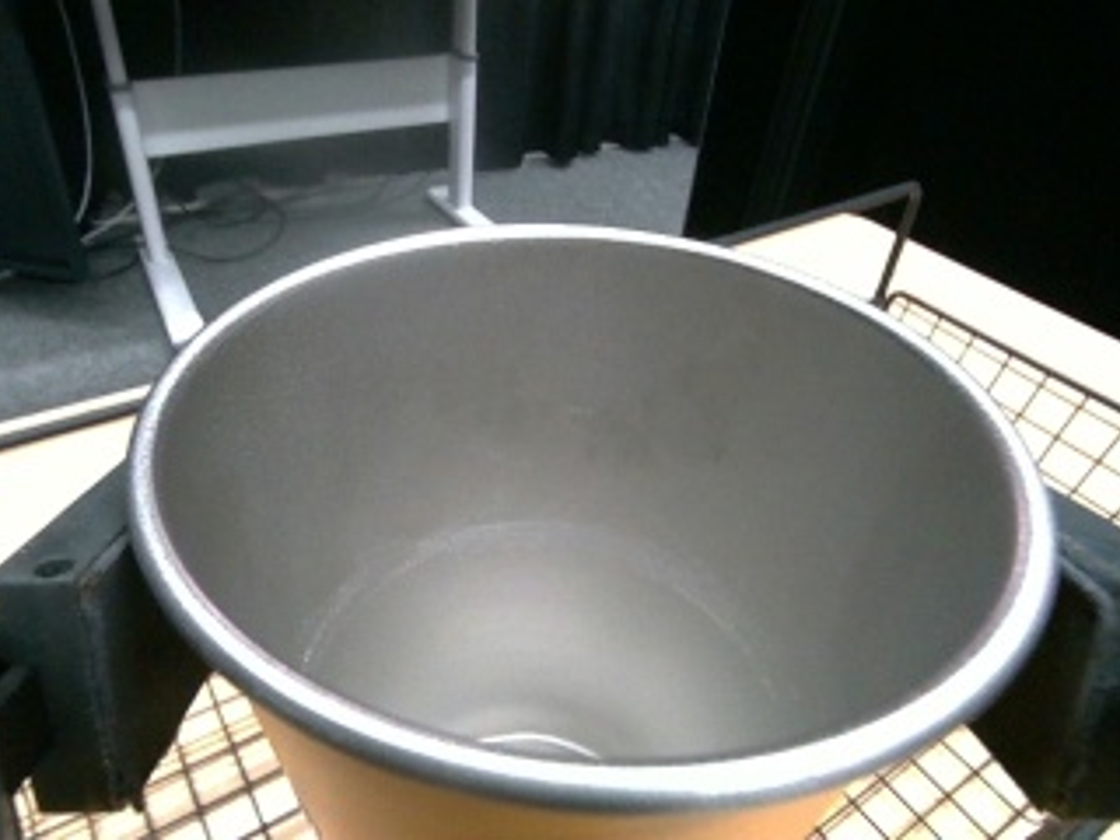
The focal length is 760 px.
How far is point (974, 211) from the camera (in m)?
1.152
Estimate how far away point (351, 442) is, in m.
0.099
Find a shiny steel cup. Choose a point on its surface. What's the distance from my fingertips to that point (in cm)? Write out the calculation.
Where the fingertips would meet: at (537, 471), depth ≈ 11.4 cm
Shiny steel cup: at (593, 530), depth ≈ 12.0 cm
Ahead = object depth - fingertip depth = 12.0 - 11.4 = 0.6 cm
Right of the fingertips ≈ 0.9 cm
Down from the fingertips ≈ 1.0 cm
Straight-line distance = sqrt(ahead^2 + right^2 + down^2) = sqrt(0.6^2 + 0.9^2 + 1.0^2) = 1.5 cm
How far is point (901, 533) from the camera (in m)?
0.075
